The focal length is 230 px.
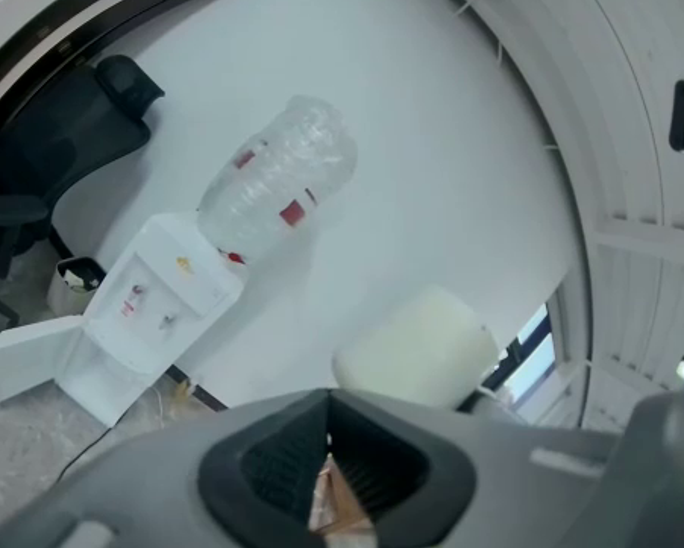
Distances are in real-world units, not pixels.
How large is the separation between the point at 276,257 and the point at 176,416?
3.000 feet

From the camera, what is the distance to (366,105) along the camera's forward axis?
0.891 meters

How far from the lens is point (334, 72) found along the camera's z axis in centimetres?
82.2

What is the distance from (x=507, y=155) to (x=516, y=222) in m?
0.401

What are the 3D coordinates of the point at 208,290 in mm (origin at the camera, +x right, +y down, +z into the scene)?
(-317, 40, 489)

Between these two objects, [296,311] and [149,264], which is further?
[296,311]

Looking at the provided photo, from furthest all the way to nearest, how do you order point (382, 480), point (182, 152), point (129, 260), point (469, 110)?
point (469, 110), point (182, 152), point (129, 260), point (382, 480)

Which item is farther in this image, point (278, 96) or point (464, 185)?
point (464, 185)

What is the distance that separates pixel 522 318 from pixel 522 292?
218 mm

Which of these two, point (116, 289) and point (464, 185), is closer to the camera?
point (116, 289)

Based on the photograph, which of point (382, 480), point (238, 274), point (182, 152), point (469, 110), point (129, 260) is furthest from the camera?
point (469, 110)

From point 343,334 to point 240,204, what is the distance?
0.801 metres

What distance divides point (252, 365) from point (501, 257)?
152.2cm

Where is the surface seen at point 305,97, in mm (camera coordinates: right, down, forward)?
(-84, -454, 498)

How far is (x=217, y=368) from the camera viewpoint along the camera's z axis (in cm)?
97.8

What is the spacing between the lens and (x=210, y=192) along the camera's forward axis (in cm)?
51.1

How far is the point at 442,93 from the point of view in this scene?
37.56 inches

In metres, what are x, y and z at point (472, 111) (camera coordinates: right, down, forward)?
(0.721, -0.871, 1.012)

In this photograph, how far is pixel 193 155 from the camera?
0.771m

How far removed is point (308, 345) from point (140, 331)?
2.405ft

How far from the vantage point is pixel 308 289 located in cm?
101.2

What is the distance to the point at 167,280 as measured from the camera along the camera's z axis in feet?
1.489

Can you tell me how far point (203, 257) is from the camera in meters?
0.494
